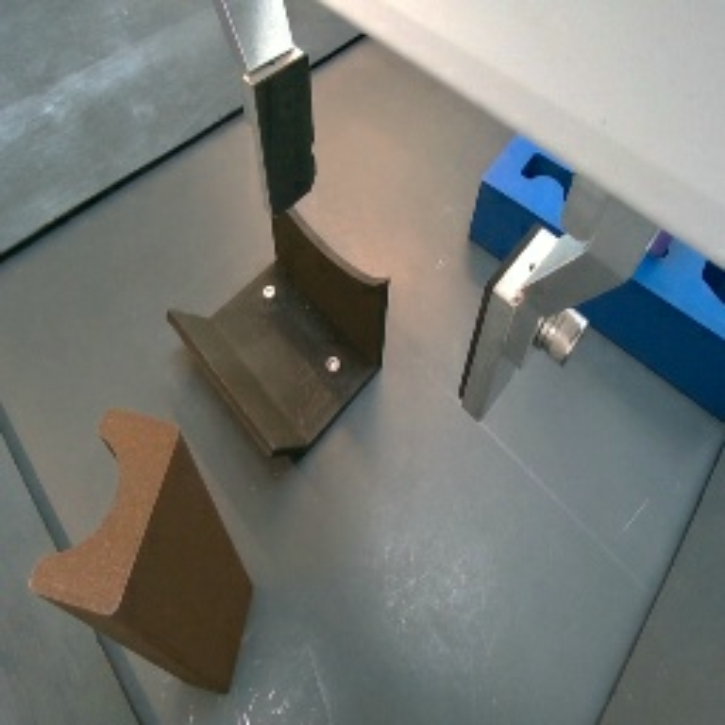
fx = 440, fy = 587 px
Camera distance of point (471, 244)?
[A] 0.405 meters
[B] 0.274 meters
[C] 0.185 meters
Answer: [A] 0.405 meters
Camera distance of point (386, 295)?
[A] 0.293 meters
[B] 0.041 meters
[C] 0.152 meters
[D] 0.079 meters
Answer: [A] 0.293 meters
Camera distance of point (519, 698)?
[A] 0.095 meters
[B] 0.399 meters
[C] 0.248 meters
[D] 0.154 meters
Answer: [C] 0.248 meters
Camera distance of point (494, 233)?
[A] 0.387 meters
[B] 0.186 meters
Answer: [A] 0.387 meters
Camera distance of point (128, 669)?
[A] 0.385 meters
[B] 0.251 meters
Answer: [B] 0.251 meters
